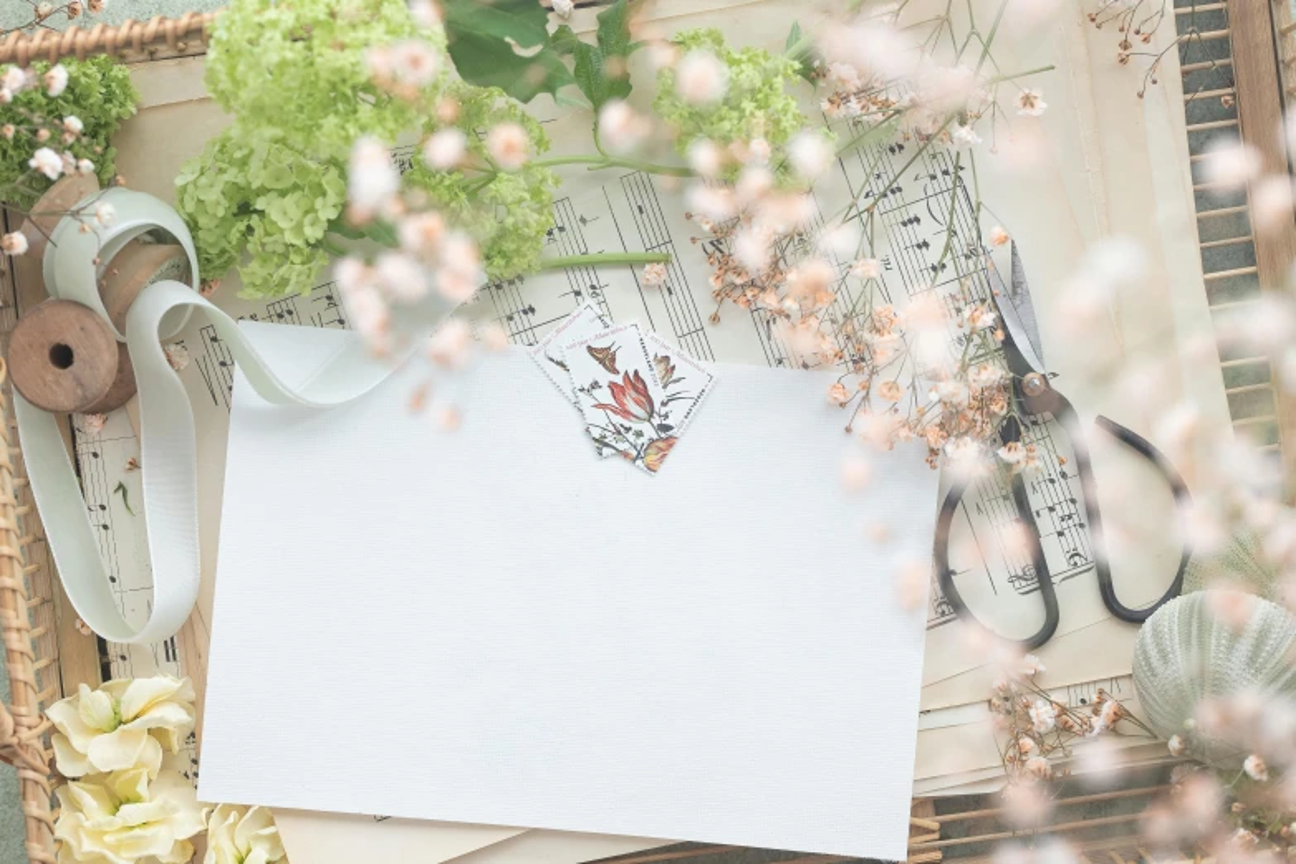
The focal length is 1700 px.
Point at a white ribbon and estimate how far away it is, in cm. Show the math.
Pixel: (163, 417)
Edges: (93, 629), (182, 222)
Size in the image = sqrt((182 - 93)^2 + (629 - 222)^2) = 417 px
Actual size ≈ 11.2 cm
Distance = focal length * actual size / size in the image = 1700 * 11.2 / 417 = 45.7 cm
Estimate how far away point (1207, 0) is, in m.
0.474
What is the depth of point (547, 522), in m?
0.462
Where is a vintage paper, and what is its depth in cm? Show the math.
Pixel: (566, 618)
Edges: (224, 578), (919, 657)
Size in the image = sqrt((919 - 224)^2 + (657 - 578)^2) = 699 px
Actual size ≈ 19.0 cm
Distance = focal length * actual size / size in the image = 1700 * 19.0 / 699 = 46.2 cm
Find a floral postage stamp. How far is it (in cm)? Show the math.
Pixel: (621, 396)
Edges: (596, 336), (654, 472)
Size in the image = sqrt((654 - 596)^2 + (472 - 336)^2) = 148 px
Actual size ≈ 4.0 cm
Distance = focal length * actual size / size in the image = 1700 * 4.0 / 148 = 45.9 cm
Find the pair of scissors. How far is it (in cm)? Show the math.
Pixel: (1068, 421)
Edges: (1012, 249), (1051, 636)
Size in the image = sqrt((1051 - 1012)^2 + (636 - 249)^2) = 389 px
Actual size ≈ 10.5 cm
Distance = focal length * actual size / size in the image = 1700 * 10.5 / 389 = 45.9 cm
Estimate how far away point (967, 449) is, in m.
0.446
